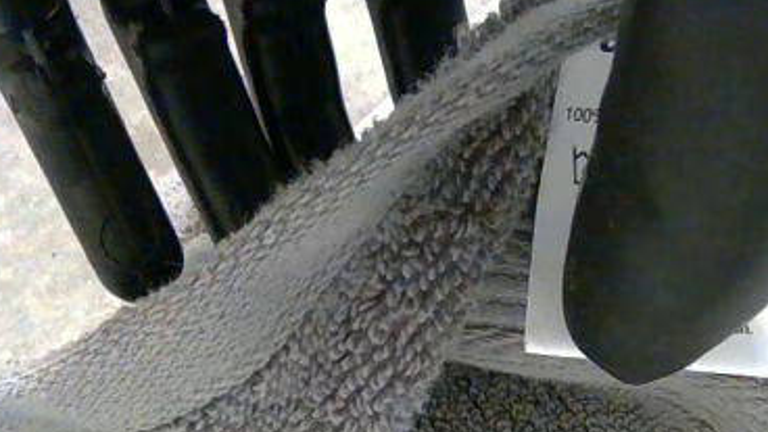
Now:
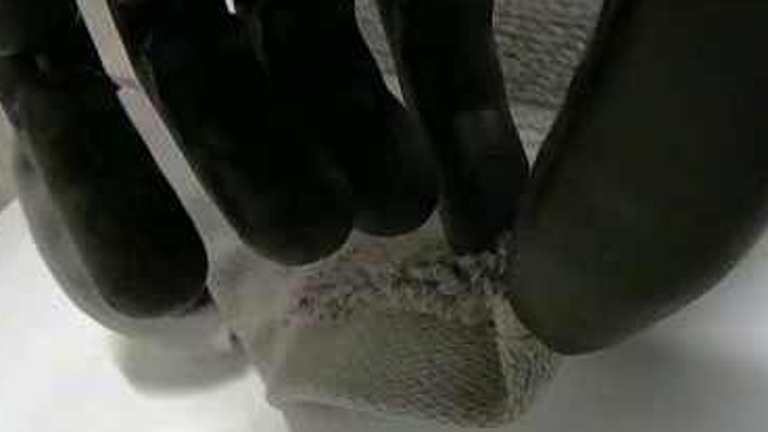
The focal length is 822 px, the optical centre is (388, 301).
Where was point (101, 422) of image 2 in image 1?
out of view
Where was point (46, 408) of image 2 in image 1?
out of view
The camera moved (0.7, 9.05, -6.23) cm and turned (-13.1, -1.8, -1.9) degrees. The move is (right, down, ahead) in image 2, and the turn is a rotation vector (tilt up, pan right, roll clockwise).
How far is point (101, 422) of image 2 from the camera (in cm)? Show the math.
In image 1: out of view, so can't triangulate
Estimated depth ≈ 27.6 cm
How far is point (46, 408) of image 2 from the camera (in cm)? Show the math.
In image 1: out of view, so can't triangulate
Estimated depth ≈ 31.2 cm
